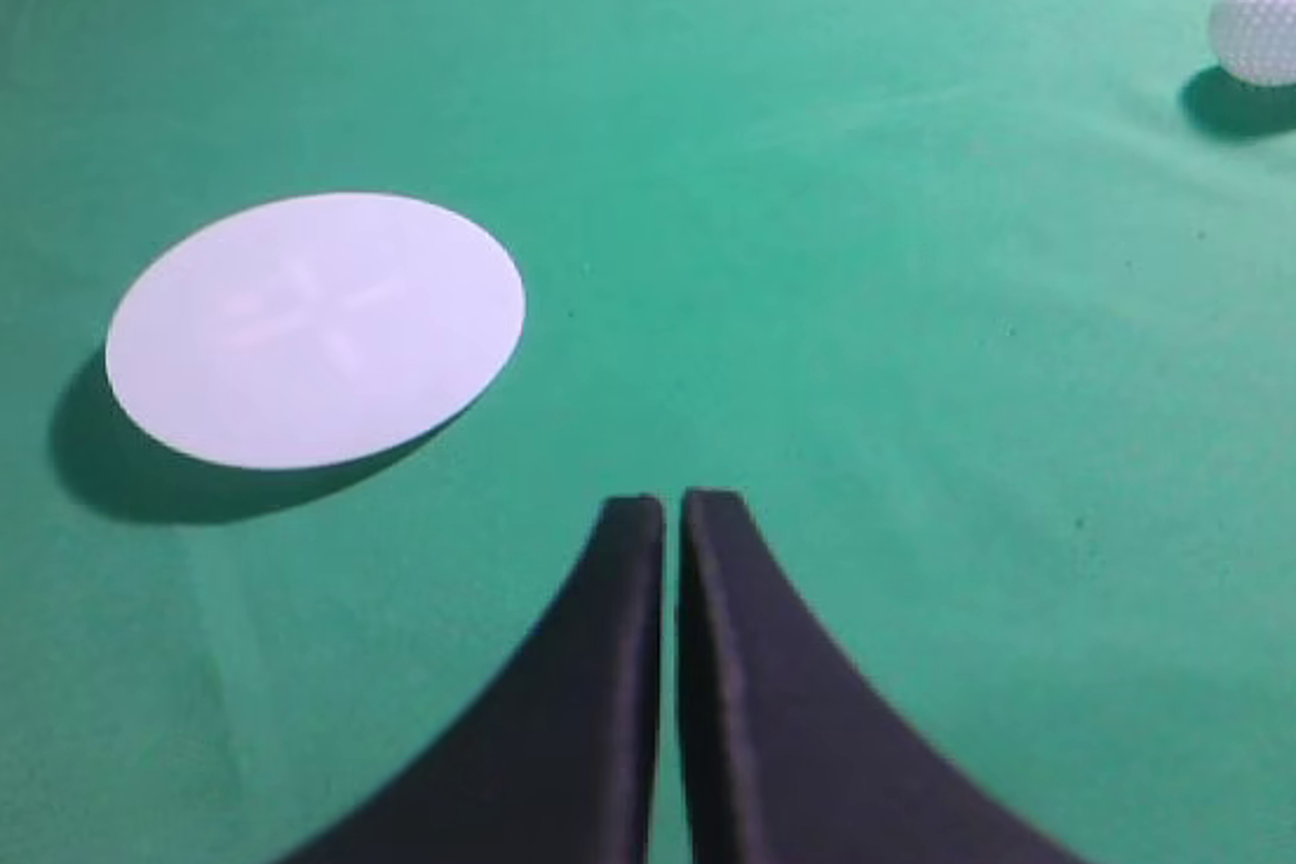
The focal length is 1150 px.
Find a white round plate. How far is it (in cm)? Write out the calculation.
Position in the image: (313, 329)
Edges: (106, 366), (523, 296)
Span in the image = sqrt((523 - 106)^2 + (366 - 296)^2) = 423 px
Physical span: about 11.9 cm
Distance from the camera = focal length * physical span / span in the image = 1150 * 11.9 / 423 = 32.4 cm
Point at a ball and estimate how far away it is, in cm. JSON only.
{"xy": [1278, 22], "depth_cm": 36.5}
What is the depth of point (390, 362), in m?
0.331
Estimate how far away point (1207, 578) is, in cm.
25.4
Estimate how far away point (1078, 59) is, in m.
0.417
